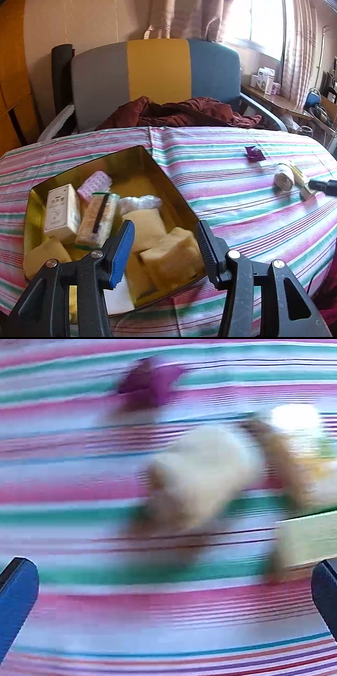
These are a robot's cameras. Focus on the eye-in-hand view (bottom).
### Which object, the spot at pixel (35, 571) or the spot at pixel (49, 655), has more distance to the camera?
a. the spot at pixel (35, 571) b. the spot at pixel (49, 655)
b

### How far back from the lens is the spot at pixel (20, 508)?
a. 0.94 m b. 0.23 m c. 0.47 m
b

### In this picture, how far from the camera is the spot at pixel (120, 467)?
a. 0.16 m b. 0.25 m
b

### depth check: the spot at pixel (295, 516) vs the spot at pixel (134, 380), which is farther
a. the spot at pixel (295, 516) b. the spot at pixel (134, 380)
b

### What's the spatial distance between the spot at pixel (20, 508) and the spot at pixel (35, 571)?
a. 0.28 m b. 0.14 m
b

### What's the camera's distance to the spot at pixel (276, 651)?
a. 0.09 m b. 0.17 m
b

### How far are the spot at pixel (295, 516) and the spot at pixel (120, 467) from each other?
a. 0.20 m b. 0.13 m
b

